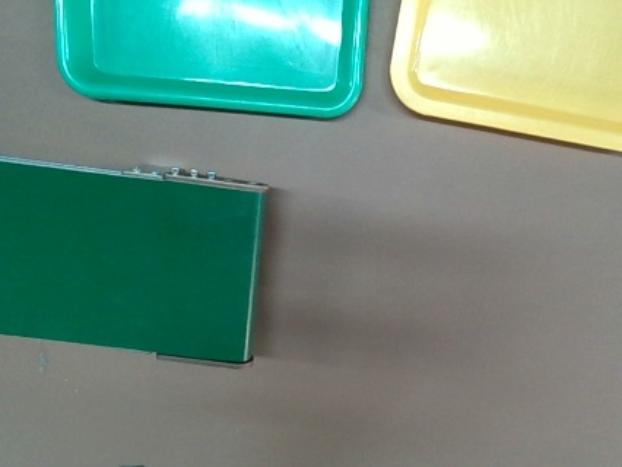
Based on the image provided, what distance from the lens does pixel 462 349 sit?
55.1cm

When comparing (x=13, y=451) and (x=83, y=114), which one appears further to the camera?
(x=13, y=451)

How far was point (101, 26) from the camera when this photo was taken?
51.0 cm

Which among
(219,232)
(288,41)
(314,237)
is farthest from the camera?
(314,237)

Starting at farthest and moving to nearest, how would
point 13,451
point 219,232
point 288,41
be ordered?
point 13,451 > point 288,41 > point 219,232

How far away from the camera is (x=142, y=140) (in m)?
0.529

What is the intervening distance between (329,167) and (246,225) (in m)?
0.103

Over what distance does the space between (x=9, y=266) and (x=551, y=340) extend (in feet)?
1.639

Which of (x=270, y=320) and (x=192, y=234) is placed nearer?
(x=192, y=234)

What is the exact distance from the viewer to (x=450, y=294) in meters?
0.540

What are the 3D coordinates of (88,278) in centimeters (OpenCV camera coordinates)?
(-18.4, 3.8, 48.3)

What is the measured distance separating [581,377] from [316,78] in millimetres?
394

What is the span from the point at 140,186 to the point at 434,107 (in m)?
0.250

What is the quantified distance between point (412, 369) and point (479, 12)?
1.106 feet

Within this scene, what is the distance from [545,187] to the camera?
51.3 centimetres

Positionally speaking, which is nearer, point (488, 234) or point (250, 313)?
point (250, 313)

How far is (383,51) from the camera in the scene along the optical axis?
500 mm

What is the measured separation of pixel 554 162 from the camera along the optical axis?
0.508 metres

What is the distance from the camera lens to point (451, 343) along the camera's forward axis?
55.0 cm

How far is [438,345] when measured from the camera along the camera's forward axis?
1.809 feet

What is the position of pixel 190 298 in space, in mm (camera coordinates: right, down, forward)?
(-101, 56, 484)

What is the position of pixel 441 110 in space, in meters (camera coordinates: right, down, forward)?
(0.112, -0.104, 0.483)

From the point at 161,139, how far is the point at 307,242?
16.1 centimetres
